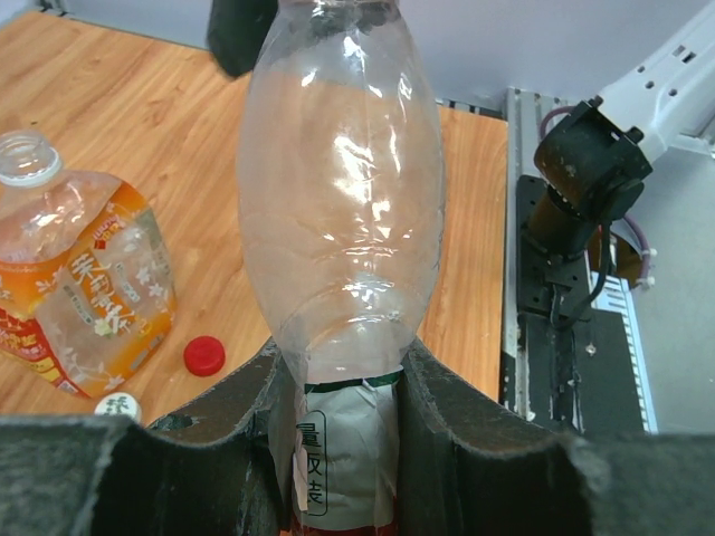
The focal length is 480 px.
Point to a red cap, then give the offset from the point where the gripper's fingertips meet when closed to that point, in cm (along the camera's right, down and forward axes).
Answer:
[202,356], offset (-11.9, 5.1, 22.9)

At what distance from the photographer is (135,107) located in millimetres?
581

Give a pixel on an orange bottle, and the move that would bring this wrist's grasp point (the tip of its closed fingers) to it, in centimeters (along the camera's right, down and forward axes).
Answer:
[72,290], offset (-17.3, -0.5, 14.5)

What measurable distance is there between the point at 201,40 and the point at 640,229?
2.216 ft

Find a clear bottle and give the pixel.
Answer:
(344, 190)

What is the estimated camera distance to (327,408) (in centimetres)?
9.5

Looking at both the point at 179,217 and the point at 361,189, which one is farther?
the point at 179,217

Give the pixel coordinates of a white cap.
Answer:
(116, 408)

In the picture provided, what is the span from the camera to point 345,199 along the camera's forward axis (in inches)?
3.83

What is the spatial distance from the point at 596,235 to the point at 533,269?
0.100 m

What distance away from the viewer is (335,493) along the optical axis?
0.096 metres

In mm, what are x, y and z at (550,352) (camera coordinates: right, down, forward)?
(173, 76, 434)

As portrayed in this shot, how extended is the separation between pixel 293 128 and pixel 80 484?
78mm

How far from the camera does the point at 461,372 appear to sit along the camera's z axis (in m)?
0.411

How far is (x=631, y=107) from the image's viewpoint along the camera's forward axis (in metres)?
0.390

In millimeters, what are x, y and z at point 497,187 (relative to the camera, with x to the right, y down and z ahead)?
(166, -96, 575)

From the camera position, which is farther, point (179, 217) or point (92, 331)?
point (179, 217)

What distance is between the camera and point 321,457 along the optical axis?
0.314 ft

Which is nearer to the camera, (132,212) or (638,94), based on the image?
(132,212)

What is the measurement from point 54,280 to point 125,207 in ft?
0.222

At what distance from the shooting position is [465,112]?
0.671 m
